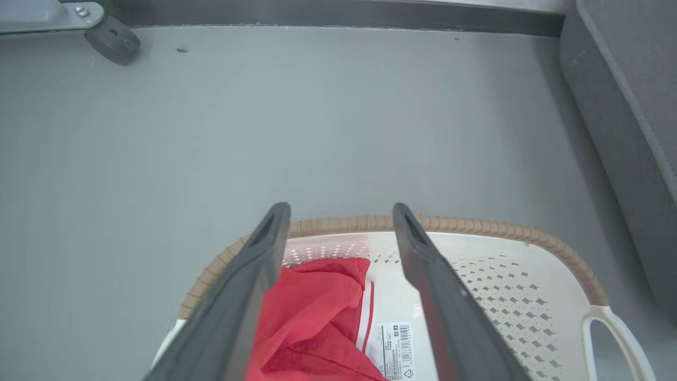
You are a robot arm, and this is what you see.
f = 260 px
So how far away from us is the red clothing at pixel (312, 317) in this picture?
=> Approximately 20.2cm.
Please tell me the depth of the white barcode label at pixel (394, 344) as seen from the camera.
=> 28.9cm or so.
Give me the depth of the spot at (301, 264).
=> Roughly 26.2cm.
